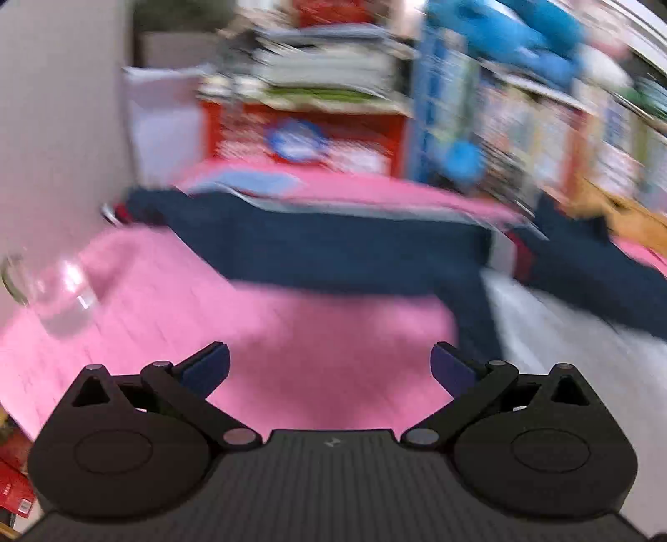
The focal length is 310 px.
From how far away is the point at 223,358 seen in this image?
0.124 m

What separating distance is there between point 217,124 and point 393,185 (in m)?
0.333

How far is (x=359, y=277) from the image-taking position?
27.9 centimetres

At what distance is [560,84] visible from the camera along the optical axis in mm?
382

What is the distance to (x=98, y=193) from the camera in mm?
304

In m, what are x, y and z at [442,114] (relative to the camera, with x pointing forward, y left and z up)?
(0.447, -0.182, 0.259)

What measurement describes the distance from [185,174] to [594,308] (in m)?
0.620

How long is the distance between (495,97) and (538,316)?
1.323 ft

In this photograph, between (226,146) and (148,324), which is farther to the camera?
(226,146)

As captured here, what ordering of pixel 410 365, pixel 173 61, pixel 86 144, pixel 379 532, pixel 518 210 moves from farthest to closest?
pixel 518 210 > pixel 173 61 > pixel 86 144 > pixel 410 365 > pixel 379 532

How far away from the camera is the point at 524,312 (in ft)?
0.822

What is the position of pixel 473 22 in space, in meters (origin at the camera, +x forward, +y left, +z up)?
(0.349, -0.230, 0.408)

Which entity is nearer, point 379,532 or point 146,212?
point 379,532

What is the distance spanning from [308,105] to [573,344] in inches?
17.00

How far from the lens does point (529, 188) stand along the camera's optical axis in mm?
505

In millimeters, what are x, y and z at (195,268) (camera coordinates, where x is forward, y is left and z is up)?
(289, 136, 3)

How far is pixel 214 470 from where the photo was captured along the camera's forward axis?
47mm

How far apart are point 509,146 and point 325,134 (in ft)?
1.117

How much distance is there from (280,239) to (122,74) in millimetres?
316

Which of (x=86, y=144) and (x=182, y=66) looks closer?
(x=86, y=144)

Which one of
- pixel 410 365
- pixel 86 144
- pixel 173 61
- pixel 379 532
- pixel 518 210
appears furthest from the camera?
pixel 518 210

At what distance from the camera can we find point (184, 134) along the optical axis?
451 millimetres

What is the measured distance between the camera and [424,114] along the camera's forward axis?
448 mm
